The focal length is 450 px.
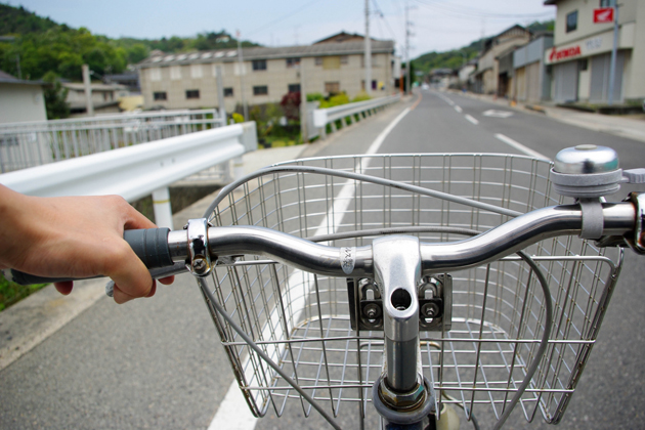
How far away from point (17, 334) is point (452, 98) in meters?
53.2

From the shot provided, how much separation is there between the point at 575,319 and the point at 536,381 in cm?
189

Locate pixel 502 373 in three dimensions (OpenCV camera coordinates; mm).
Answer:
(1015, 894, 2529)

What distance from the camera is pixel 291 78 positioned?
61.3 m

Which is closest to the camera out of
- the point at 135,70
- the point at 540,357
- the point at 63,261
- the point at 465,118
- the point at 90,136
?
the point at 63,261

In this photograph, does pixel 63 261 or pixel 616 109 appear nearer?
pixel 63 261

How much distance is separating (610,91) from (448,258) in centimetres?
2905

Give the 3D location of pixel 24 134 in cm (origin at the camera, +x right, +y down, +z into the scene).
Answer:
(-571, -154, 856)

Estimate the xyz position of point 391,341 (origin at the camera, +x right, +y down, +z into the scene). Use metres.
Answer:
(0.13, 0.23, 0.82)

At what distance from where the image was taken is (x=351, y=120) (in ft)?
58.6

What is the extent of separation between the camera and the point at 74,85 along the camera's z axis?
642 inches

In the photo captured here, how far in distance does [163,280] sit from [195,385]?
1589 millimetres

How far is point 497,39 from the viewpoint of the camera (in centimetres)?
7669

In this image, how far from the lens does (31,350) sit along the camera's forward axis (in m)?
2.78

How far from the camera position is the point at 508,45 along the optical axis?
7225 centimetres

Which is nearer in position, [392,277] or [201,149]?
[392,277]

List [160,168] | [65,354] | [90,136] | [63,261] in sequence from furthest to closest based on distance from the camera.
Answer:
[90,136]
[160,168]
[65,354]
[63,261]

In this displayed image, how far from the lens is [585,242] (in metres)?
1.23

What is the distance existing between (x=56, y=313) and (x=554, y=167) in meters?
3.42

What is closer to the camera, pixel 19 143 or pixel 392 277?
pixel 392 277

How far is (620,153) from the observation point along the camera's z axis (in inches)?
396

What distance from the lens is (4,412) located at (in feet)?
7.38

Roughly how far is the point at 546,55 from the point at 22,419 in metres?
45.1
